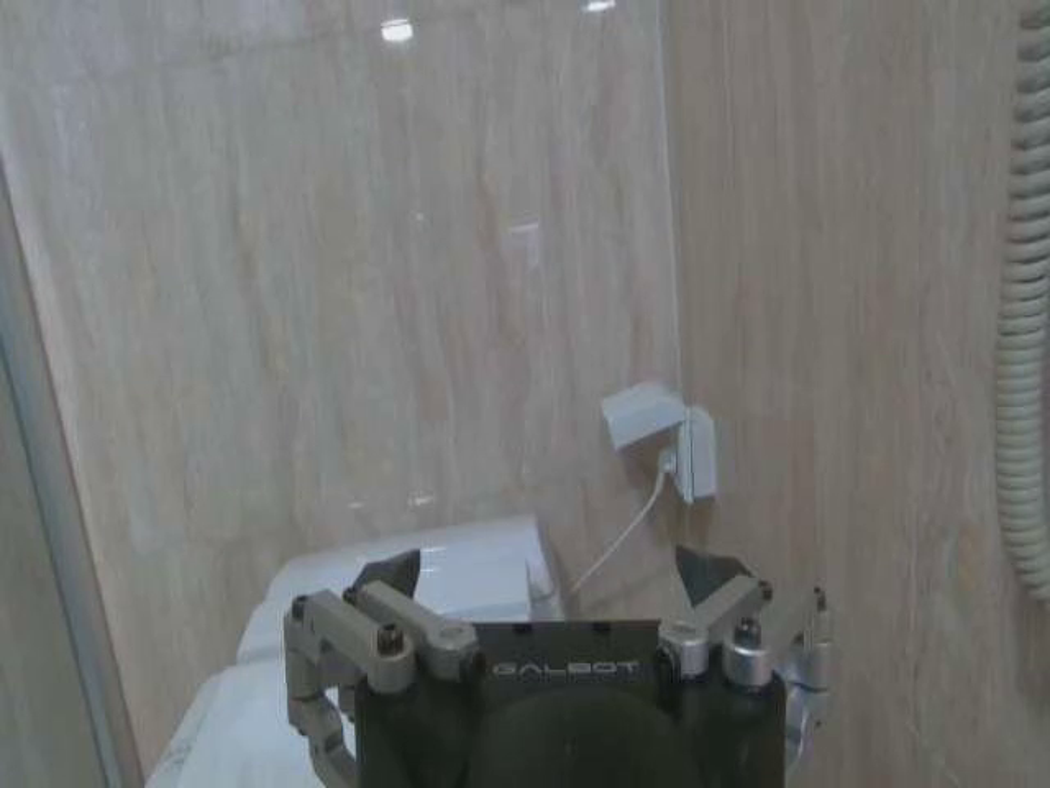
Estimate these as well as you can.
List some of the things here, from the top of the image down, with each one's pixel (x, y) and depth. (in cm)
white electrical outlet cover: [696, 473]; 79.9 cm
white toilet: [237, 731]; 58.9 cm

